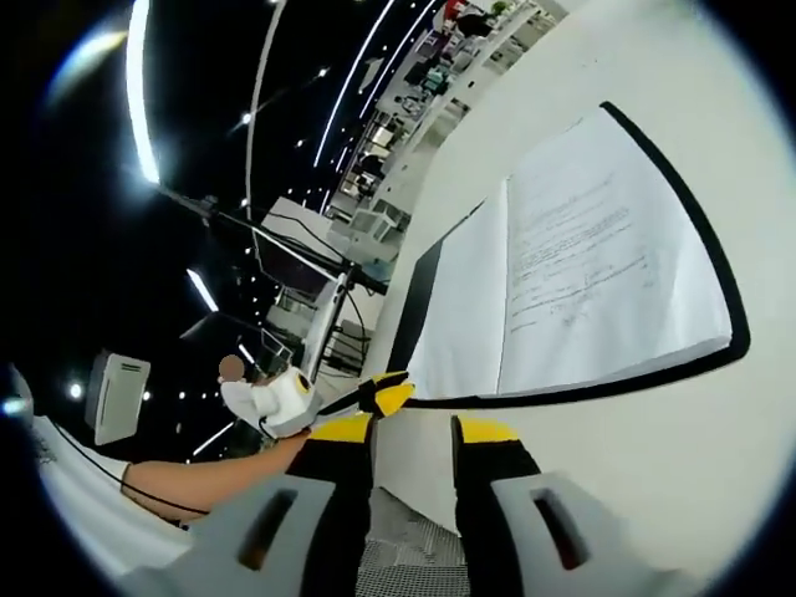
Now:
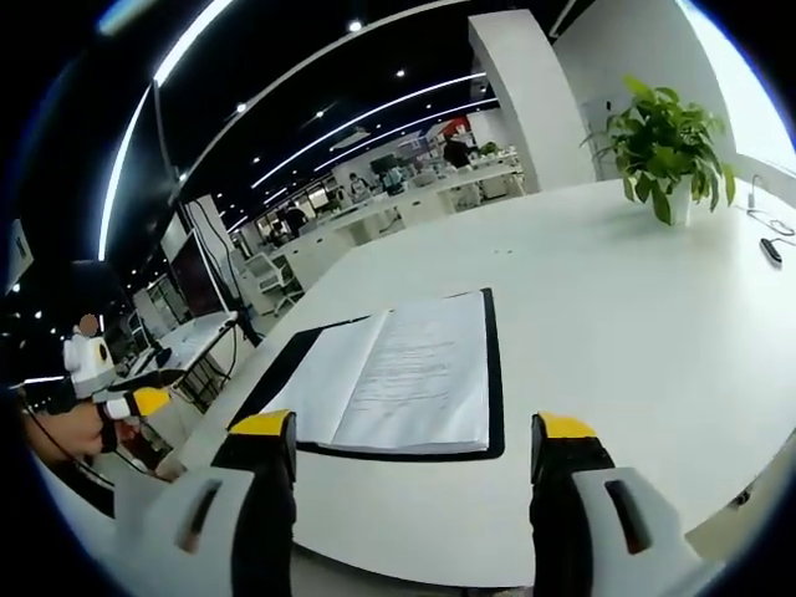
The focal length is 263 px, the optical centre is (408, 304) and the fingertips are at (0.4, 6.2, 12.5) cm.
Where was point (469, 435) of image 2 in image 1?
[709, 326]
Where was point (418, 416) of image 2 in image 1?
[614, 310]
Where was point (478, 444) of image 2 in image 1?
[720, 340]
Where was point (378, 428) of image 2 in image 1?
[561, 349]
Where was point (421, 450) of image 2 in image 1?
[638, 372]
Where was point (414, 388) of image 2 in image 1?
[590, 266]
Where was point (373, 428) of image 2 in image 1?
[553, 352]
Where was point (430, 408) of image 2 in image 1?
[629, 291]
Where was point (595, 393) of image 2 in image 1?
out of view
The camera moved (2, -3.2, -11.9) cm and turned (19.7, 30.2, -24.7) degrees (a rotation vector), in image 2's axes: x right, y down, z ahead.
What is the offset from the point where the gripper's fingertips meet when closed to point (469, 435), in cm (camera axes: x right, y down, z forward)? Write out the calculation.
Match in image 1: (709, 326)
Lens distortion: too large to triangulate
Depth ≈ 22.6 cm
Right of the camera ≈ 5.9 cm
Down from the camera ≈ 12.6 cm
Offset = (right, down, depth) − fingertips = (5.9, 12.6, 22.6) − (0.4, 6.2, 12.5) = (5.5, 6.4, 10.1) cm
Between the fingers? no
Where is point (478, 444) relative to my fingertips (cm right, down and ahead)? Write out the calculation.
Match in image 1: (720, 340)
Lens distortion: too large to triangulate
Depth ≈ 21.7 cm
Right of the camera ≈ 6.6 cm
Down from the camera ≈ 13.3 cm
Offset = (right, down, depth) − fingertips = (6.6, 13.3, 21.7) − (0.4, 6.2, 12.5) = (6.2, 7.1, 9.2) cm
Between the fingers? no
